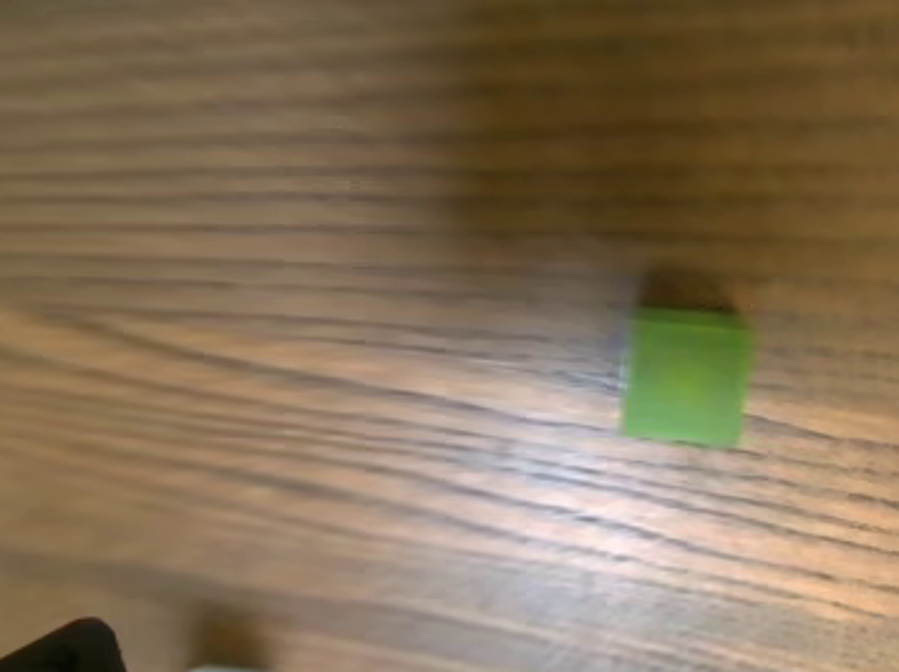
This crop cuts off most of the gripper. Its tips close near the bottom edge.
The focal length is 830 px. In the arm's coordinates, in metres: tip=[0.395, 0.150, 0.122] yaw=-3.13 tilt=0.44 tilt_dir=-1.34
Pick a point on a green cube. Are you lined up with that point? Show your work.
Green cube: pixel (691, 343)
Where the gripper would land: (617, 436)
Gap right in the image ≈ 0.019 m
Gap up in the image ≈ 0.029 m
Image right, in the arm's axes = (cos(yaw), sin(yaw)) = (cos(-3.13), sin(-3.13)) = (-1.000, -0.012)
Image up, in the arm's axes = (-sin(yaw), cos(yaw)) = (0.012, -1.000)
Move = gap right * image right + gap up * image up = 0.019 * (-1.000, -0.012) + 0.029 * (0.012, -1.000) = (-0.019, -0.029) m
Target = tip + move = (0.395, 0.150) + (-0.019, -0.029) = (0.376, 0.121) m
Length of the move = sqrt((-0.019)^2 + (-0.029)^2) = 0.035 m
Lined up (within 0.02 m)? 0.035 >= 0.02, so no
